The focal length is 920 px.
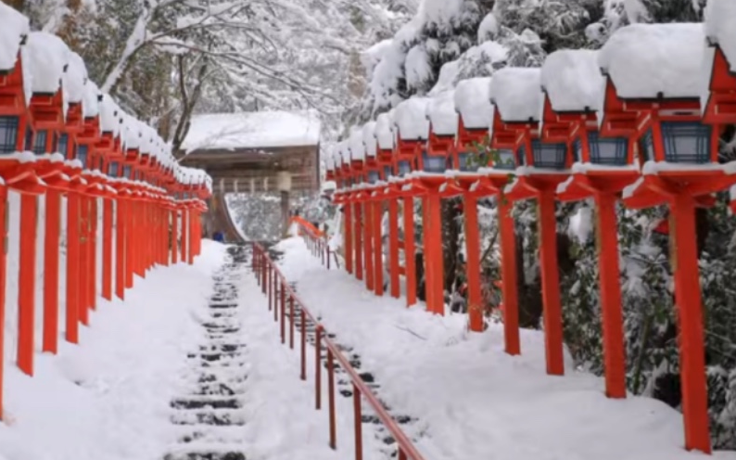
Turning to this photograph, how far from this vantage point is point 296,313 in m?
12.4

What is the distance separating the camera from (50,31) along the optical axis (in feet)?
37.6

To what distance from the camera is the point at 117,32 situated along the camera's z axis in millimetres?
19021

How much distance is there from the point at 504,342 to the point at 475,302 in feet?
4.94

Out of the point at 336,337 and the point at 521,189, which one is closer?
the point at 521,189

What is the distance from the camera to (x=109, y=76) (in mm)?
17368

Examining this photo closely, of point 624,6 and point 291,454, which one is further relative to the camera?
point 624,6

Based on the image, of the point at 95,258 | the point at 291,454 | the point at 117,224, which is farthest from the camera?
the point at 117,224

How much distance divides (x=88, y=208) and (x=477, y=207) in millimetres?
6279

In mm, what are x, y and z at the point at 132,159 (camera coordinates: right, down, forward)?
(-4428, -1311, 16914)

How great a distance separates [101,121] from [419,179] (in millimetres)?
5046

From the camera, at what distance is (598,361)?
40.2 ft

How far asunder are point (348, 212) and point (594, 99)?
53.4 ft

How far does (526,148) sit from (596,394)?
2985 millimetres

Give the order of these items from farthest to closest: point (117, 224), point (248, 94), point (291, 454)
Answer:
point (248, 94)
point (117, 224)
point (291, 454)

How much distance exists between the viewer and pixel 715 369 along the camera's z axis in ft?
30.8

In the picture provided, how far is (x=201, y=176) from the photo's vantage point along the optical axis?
33752mm

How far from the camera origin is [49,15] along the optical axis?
568 inches

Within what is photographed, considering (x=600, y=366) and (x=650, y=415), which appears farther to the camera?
(x=600, y=366)

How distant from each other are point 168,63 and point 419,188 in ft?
37.0

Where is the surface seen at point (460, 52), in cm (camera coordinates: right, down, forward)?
(158, -317, 1744)

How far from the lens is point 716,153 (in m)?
7.61

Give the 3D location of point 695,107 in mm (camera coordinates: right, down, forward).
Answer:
(2419, -897, 7501)
